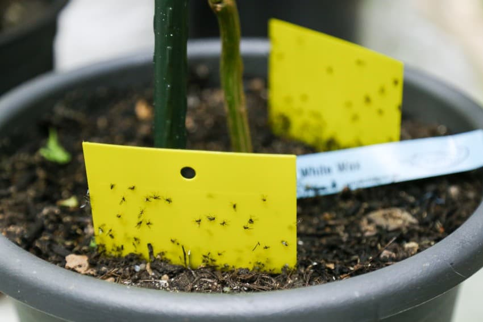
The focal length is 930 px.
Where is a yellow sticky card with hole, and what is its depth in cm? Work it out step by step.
Pixel: (194, 205)
Opposite edges: (90, 189), (296, 220)
Apparent span = sqrt((296 - 90)^2 + (220 - 189)^2) = 208 px
Physical span ≈ 7.8 cm
Depth = focal length * physical span / apparent span = 930 * 7.8 / 208 = 34.9 cm
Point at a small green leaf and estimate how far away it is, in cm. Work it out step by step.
Pixel: (54, 149)
Opposite edges: (49, 129), (62, 163)
Apparent span = sqrt((62 - 49)^2 + (163 - 129)^2) = 36 px
Physical span ≈ 1.8 cm
Depth = focal length * physical span / apparent span = 930 * 1.8 / 36 = 46.5 cm
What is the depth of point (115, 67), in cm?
48.9
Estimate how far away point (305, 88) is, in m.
0.449
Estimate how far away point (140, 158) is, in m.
0.342
